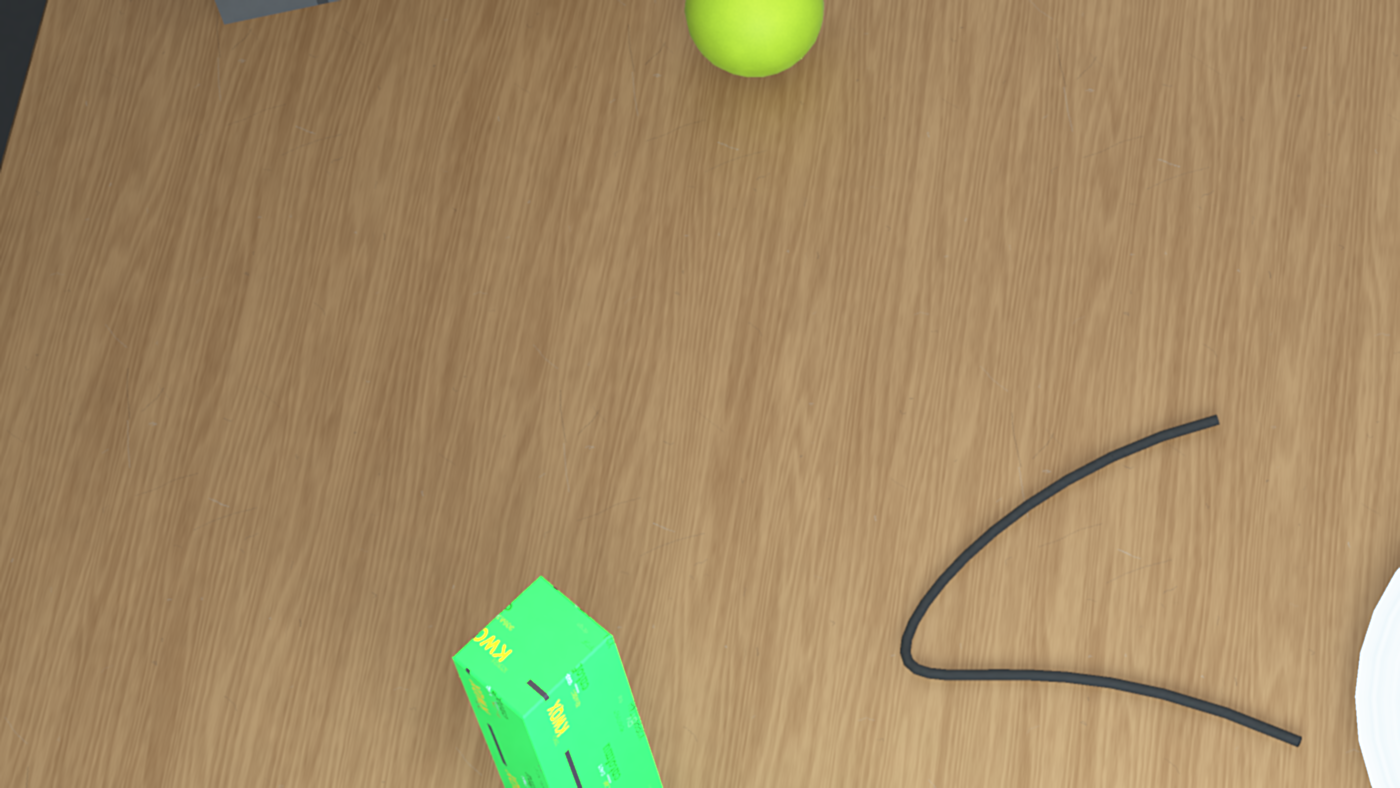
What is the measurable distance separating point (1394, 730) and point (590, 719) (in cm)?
33.9

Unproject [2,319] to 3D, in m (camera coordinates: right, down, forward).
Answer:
(-0.321, -0.034, 1.863)

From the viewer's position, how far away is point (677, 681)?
1715 mm

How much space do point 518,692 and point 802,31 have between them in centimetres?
44.8

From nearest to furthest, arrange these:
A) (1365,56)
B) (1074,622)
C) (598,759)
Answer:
1. (598,759)
2. (1074,622)
3. (1365,56)

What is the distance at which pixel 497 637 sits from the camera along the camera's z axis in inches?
59.84

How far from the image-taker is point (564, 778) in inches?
61.18

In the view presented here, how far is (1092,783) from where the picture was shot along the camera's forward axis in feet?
5.456

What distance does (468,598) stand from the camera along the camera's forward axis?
1750 mm

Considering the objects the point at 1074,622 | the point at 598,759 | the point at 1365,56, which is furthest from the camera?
the point at 1365,56

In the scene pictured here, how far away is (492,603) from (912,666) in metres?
0.187

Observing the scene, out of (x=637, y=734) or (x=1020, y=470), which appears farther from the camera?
(x=1020, y=470)

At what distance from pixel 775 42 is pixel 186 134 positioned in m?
0.287

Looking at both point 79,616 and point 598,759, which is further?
point 79,616

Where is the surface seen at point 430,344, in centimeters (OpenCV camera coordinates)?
(-12.1, -2.2, 182.3)

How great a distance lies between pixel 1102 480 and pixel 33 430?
483 millimetres

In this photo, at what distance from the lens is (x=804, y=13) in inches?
72.37

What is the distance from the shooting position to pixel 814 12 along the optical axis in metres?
1.844

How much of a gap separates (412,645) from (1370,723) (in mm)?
409

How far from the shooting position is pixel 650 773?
1.607 meters

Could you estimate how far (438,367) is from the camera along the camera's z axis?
1.816 m

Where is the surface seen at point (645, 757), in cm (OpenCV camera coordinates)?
(-2.2, 14.3, 159.5)

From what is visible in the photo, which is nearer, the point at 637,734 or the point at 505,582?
the point at 637,734
